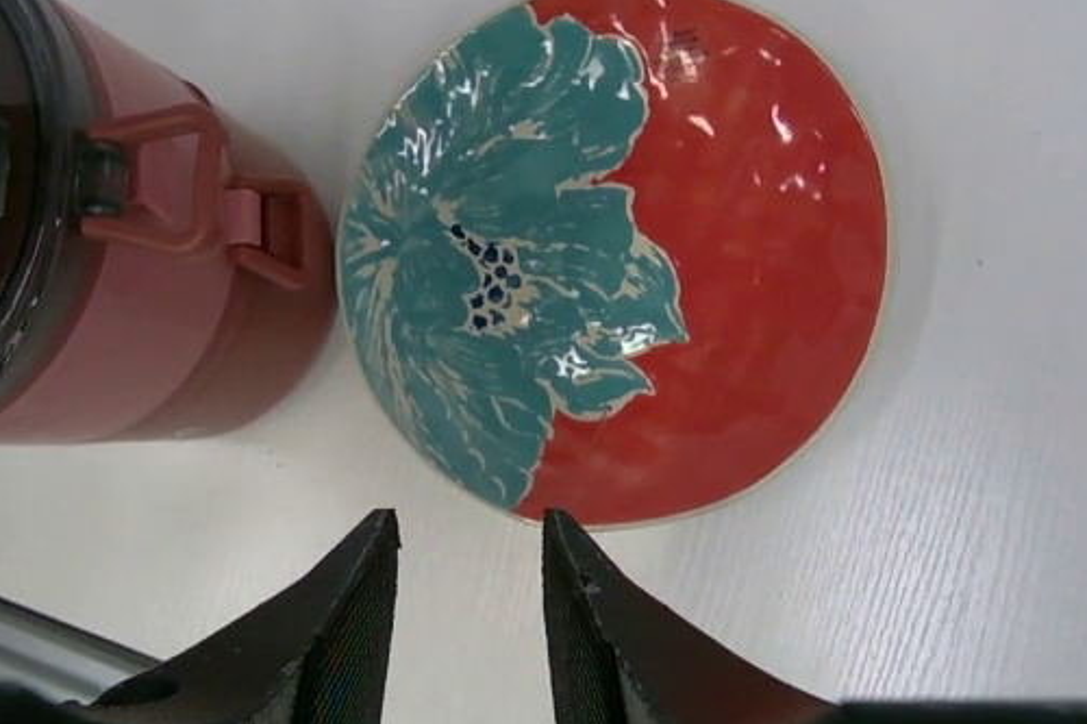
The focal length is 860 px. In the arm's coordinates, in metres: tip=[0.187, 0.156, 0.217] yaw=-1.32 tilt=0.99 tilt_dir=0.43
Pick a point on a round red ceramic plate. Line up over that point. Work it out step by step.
Round red ceramic plate: at (611, 233)
Going straight down, the gripper lands at: (598, 497)
Gap right in the image ≈ 0.005 m
Gap up in the image ≈ 0.106 m
Image right, in the arm's axes = (cos(yaw), sin(yaw)) = (cos(-1.32), sin(-1.32)) = (0.248, -0.969)
Image up, in the arm's axes = (-sin(yaw), cos(yaw)) = (0.969, 0.248)
Move = gap right × image right + gap up × image up = 0.005 × (0.248, -0.969) + 0.106 × (0.969, 0.248) = (0.104, 0.021) m
Goal = tip + move = (0.187, 0.156) + (0.104, 0.021) = (0.291, 0.177) m
Length of the move = √(0.104² + 0.021²) = 0.106 m
Lined up before the move (within 0.02 m)? 0.106 ≥ 0.02, so no
